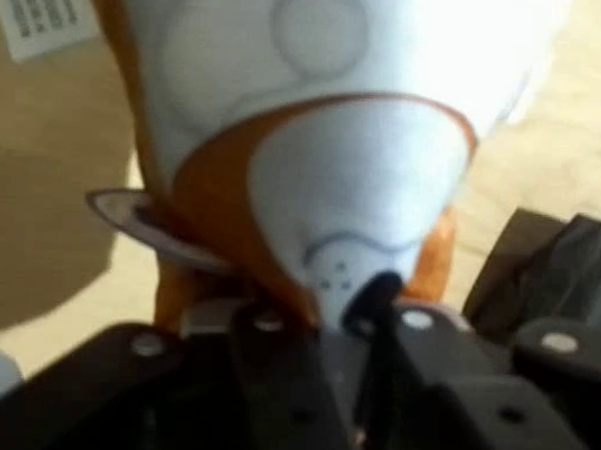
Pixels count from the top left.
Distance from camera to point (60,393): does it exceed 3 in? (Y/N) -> Y
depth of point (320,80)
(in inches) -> It's about 4.8 in away.
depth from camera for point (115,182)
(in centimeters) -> 26.1 cm, roughly.
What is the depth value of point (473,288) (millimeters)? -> Approximately 404 mm.
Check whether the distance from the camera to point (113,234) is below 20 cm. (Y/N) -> N
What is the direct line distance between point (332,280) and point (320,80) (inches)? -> roughly 1.2 in
